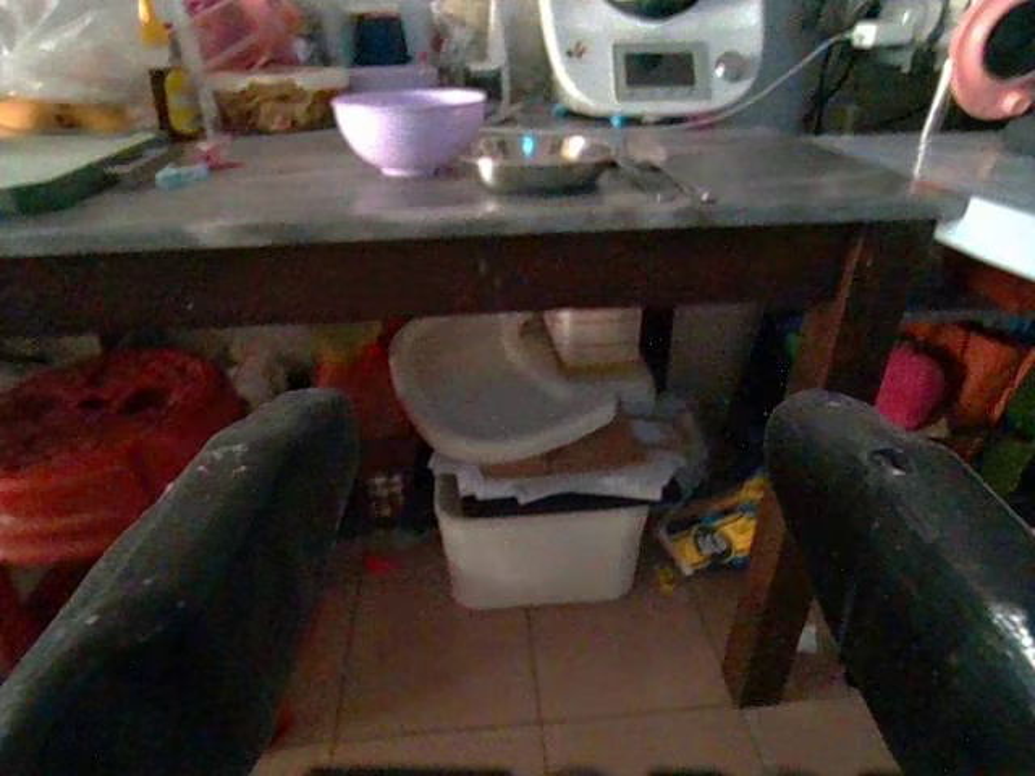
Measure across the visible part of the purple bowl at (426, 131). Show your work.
Physical size ≈ 11.3 cm
Edges: (345, 137), (478, 128)
Apparent size = √((478 − 345)² + (137 − 128)²) = 133 px
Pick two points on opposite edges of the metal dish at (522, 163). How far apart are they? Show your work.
Physical size ≈ 11.4 cm
Edges: (469, 163), (613, 163)
Apparent size = 613 − 469 = 144 px
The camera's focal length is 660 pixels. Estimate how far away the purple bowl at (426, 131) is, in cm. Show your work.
Distance from the camera = focal length × physical size / apparent size = 660 × 11.3 / 133 = 56.1 cm
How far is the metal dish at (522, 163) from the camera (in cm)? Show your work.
Distance from the camera = focal length × physical size / apparent size = 660 × 11.4 / 144 = 52.2 cm
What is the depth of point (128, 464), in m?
0.66
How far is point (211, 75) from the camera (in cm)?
78.8
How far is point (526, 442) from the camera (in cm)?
93.5
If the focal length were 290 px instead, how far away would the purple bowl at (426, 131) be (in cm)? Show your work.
Distance from the camera = focal length × physical size / apparent size = 290 × 11.3 / 133 = 24.6 cm
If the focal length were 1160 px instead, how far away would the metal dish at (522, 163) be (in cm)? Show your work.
Distance from the camera = focal length × physical size / apparent size = 1160 × 11.4 / 144 = 91.8 cm
